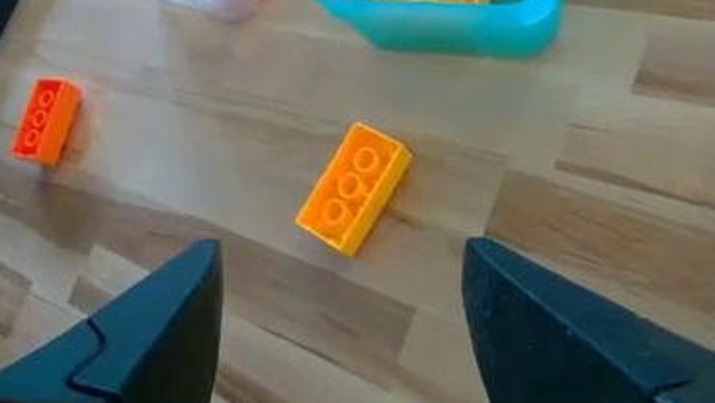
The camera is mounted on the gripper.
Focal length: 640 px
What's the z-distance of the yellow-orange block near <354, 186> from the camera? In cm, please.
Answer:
~35 cm
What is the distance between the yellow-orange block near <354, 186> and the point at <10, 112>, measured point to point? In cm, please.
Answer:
~34 cm
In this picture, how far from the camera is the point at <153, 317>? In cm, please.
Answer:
~7 cm
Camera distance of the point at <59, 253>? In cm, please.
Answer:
~44 cm
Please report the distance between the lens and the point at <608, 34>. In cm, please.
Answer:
~33 cm
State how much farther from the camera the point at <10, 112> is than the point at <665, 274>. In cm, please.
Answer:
~21 cm
